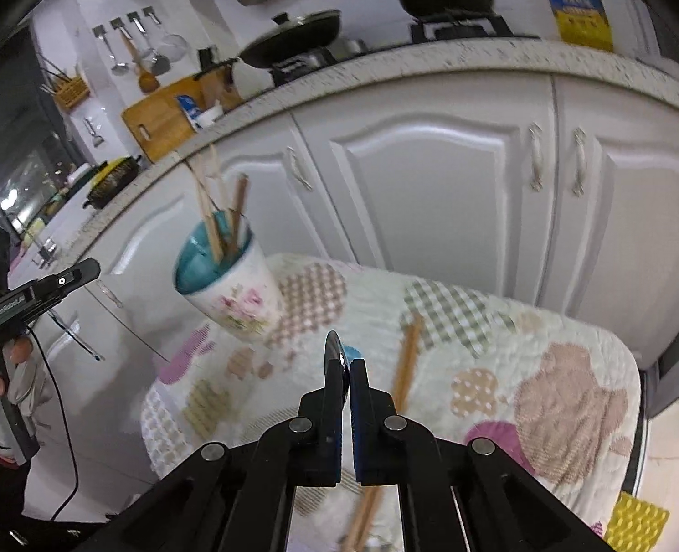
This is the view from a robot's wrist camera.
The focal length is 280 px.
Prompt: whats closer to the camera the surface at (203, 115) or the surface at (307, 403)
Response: Should be the surface at (307, 403).

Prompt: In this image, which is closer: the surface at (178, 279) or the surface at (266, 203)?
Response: the surface at (178, 279)

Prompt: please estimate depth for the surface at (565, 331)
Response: Roughly 208 millimetres.

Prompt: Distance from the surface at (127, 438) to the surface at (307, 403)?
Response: 943 millimetres

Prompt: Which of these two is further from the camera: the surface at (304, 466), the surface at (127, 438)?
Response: The surface at (127, 438) is the farther one.

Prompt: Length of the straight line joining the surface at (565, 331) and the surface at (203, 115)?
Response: It comes to 1154 millimetres.

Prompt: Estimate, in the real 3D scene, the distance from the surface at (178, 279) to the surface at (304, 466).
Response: It comes to 324 millimetres.

